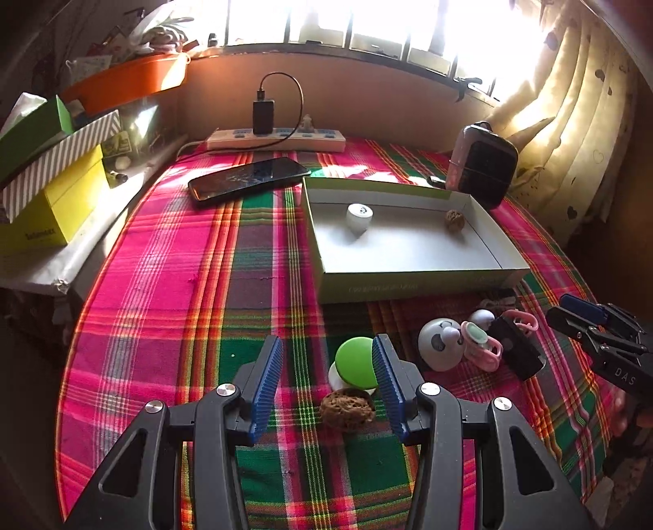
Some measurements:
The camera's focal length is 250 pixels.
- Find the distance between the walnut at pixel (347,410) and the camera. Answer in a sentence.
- Its depth is about 119 mm.
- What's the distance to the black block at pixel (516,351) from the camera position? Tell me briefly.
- About 165 mm.
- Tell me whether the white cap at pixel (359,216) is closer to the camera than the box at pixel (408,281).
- no
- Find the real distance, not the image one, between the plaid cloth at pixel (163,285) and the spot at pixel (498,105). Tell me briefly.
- Roughly 773 mm in a straight line.
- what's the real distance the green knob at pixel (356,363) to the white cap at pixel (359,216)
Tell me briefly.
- Around 159 mm.
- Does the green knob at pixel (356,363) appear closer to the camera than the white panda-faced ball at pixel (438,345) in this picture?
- yes
